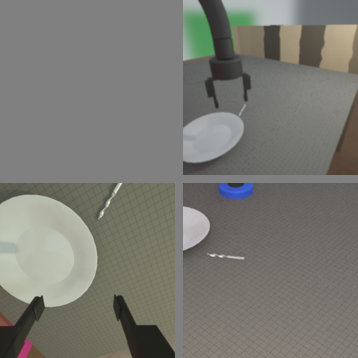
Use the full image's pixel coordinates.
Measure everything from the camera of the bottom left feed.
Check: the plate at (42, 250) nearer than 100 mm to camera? No
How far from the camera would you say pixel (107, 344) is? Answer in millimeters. 302 mm
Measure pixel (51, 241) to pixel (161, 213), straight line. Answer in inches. 7.3 in
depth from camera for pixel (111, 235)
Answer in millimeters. 199 mm
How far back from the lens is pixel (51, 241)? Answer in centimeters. 20.0 cm
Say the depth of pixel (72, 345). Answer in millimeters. 307 mm
